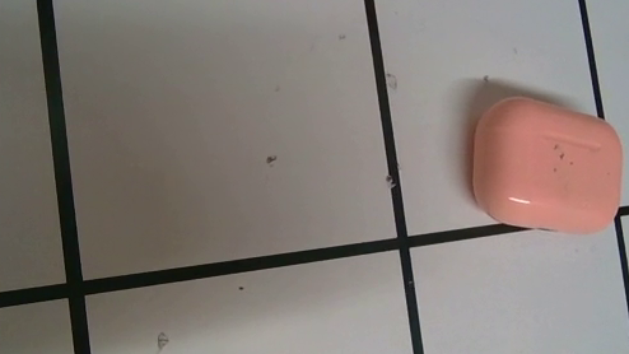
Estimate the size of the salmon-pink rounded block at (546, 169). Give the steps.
Physical span ~ 4.3 cm
Edges: (539, 227), (555, 106)
Span in pixels = sqrt((555 - 539)**2 + (227 - 106)**2) = 122 px
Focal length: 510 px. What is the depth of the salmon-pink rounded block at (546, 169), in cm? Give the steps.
Depth = focal length * physical span / span in pixels = 510 * 4.3 / 122 = 18.0 cm
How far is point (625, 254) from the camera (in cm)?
20.7
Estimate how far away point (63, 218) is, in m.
0.135
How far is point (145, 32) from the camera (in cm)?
14.7
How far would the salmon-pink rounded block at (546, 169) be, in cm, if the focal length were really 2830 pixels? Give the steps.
Depth = focal length * physical span / span in pixels = 2830 * 4.3 / 122 = 99.7 cm
